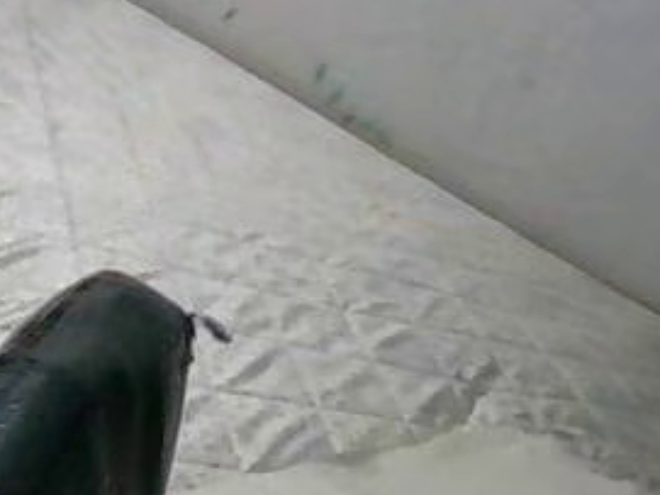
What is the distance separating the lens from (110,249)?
949 millimetres

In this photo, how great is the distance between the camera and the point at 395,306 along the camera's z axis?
1.099 meters

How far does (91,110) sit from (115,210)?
0.788 feet

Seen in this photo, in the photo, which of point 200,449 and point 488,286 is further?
point 488,286

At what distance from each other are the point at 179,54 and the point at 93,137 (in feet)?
1.386

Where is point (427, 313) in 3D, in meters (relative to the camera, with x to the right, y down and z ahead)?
(0.110, 0.074, 1.112)

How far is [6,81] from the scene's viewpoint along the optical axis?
1189 millimetres

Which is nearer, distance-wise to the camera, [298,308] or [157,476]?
[157,476]

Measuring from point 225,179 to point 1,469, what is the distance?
1151 mm

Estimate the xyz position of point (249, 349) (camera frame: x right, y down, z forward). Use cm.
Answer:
(-6.9, 9.1, 89.7)

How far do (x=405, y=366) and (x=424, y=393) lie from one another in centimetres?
4.3

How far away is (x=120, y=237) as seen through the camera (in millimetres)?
977

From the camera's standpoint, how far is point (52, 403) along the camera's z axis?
7.2cm

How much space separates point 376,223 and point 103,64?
41.9 cm

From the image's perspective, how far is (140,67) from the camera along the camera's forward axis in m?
1.414

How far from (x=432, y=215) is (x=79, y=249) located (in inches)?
23.61

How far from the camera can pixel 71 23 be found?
1459mm

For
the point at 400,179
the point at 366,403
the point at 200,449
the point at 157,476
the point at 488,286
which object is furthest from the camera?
the point at 400,179

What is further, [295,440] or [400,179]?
[400,179]

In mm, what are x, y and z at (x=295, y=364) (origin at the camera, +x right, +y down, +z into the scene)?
(-29, 106, 906)

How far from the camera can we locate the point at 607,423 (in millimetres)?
1062

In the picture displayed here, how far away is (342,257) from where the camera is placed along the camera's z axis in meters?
1.151

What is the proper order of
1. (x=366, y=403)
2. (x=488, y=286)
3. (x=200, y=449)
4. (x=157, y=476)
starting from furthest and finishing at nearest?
(x=488, y=286) > (x=366, y=403) > (x=200, y=449) > (x=157, y=476)
